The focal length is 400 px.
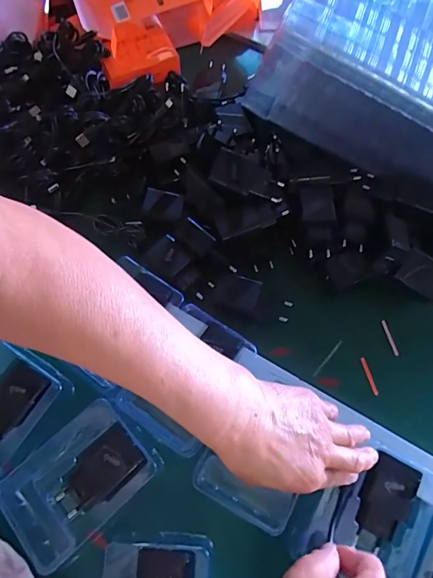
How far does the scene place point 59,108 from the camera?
46.7 centimetres

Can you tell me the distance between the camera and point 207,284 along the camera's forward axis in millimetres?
443

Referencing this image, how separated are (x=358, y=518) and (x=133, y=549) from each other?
19.4 centimetres

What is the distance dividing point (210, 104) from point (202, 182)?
120 millimetres

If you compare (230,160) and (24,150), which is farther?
(24,150)

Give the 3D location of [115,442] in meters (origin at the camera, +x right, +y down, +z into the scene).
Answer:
(-0.092, 0.141, 0.374)

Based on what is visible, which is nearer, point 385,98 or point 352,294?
point 385,98

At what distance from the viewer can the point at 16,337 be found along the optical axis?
234mm

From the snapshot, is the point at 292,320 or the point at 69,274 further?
the point at 292,320

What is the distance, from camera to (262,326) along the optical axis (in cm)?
42.7

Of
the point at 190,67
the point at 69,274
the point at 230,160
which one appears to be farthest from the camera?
the point at 190,67

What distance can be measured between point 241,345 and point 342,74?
281mm

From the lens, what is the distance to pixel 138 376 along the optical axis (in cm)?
25.0

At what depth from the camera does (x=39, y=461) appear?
1.220ft

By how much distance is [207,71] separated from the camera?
0.576 metres

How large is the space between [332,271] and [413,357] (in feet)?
0.408

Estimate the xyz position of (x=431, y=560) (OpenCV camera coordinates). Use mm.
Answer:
(177, 223, 336)

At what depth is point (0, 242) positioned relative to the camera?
0.214 m

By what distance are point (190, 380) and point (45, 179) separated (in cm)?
32.8

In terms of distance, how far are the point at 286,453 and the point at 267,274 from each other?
0.682ft

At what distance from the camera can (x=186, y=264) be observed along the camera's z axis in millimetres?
448

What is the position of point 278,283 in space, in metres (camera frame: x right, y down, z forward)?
(0.069, -0.006, 0.444)

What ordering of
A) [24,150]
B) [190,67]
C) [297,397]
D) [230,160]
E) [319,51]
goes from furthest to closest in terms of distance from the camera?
[190,67]
[24,150]
[230,160]
[319,51]
[297,397]
